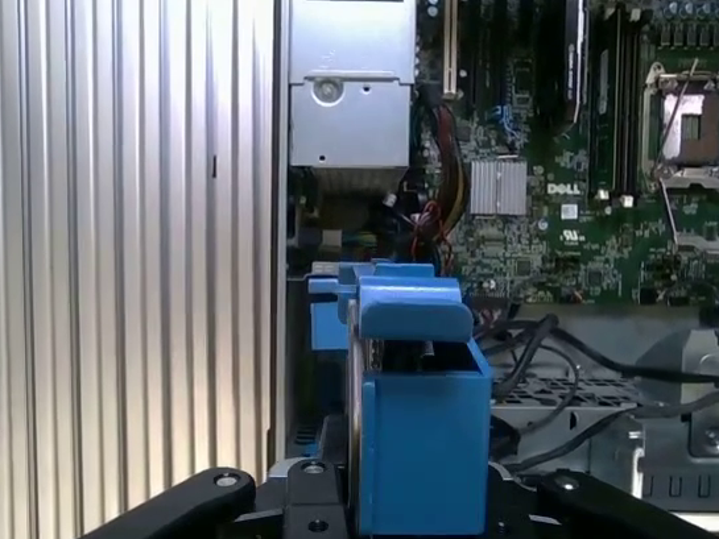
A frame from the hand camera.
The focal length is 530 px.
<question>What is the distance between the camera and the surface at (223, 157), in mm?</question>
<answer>The depth is 438 mm.</answer>
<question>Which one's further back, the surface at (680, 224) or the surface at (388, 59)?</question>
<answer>My answer is the surface at (680, 224).</answer>
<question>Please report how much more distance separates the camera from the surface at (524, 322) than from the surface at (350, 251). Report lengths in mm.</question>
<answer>Roughly 66 mm farther from the camera.</answer>
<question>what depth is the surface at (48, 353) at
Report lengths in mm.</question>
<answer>It's about 431 mm away.</answer>
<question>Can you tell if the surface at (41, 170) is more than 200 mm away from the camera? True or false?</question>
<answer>True.</answer>
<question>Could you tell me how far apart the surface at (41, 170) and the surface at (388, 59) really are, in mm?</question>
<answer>I'd say 323 mm.</answer>
